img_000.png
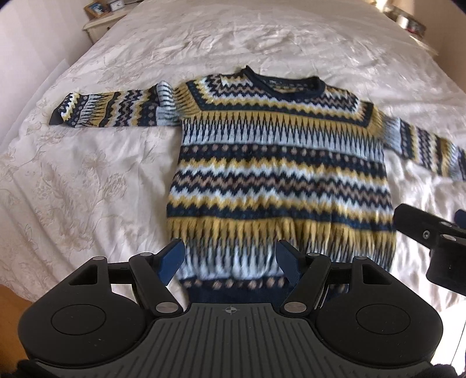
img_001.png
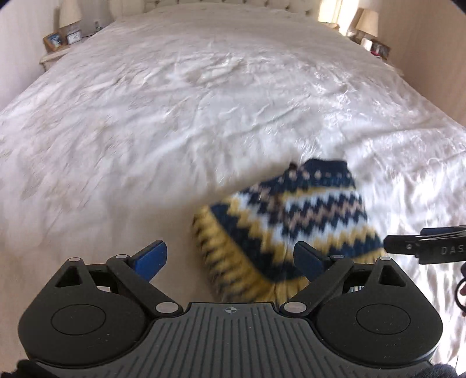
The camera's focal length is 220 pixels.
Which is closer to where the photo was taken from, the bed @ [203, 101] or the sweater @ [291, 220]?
The sweater.
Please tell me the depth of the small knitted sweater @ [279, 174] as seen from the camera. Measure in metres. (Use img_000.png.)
Approximately 0.32 metres.
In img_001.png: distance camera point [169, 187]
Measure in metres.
Approximately 0.26 metres.
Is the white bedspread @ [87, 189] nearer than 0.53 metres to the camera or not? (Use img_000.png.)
Yep.
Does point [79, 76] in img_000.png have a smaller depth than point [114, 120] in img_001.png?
Nope.
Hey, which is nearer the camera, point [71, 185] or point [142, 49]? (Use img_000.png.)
Point [71, 185].
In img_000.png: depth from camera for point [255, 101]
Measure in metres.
Approximately 0.39 metres.
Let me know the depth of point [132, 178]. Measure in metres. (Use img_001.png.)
Approximately 0.26 metres.
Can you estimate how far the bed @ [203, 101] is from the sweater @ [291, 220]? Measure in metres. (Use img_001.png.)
Approximately 0.28 metres.
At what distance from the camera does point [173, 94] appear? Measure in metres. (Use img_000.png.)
Approximately 0.41 metres.
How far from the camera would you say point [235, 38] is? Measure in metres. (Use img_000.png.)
Approximately 0.52 metres.
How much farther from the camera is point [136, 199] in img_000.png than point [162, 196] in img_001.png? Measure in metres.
0.06 metres.
